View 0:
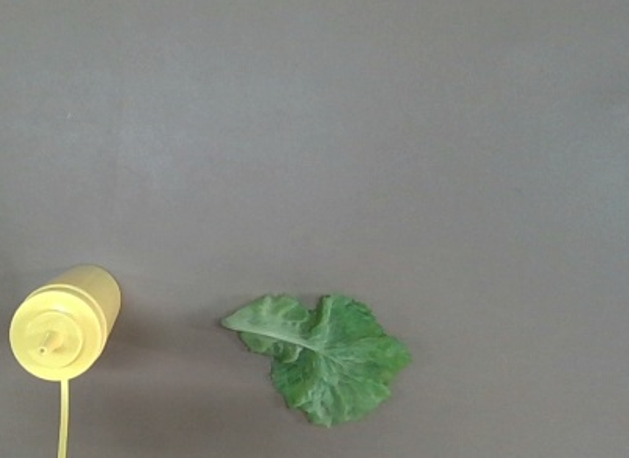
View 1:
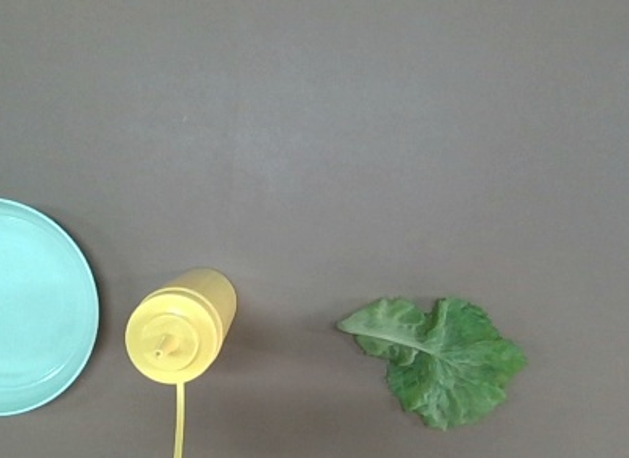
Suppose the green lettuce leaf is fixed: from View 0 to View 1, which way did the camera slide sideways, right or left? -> left
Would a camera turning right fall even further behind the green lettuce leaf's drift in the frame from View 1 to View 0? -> yes
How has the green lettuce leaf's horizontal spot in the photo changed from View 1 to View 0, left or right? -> left
